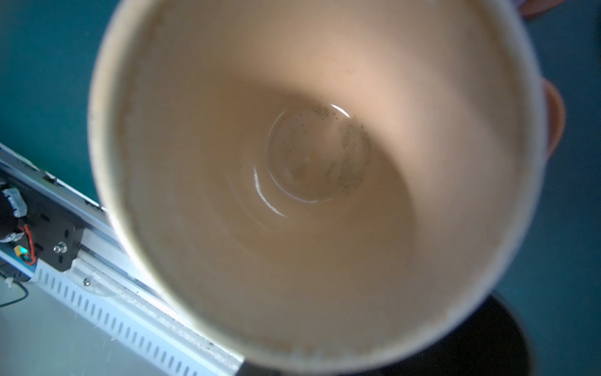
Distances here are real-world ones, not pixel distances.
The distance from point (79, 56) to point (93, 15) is 1.7in.
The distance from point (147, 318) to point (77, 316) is 4.1in.
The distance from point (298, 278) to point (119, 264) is 11.7in.
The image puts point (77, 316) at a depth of 10.7in.
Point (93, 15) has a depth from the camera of 8.7in.
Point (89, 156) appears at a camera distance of 9.6in.
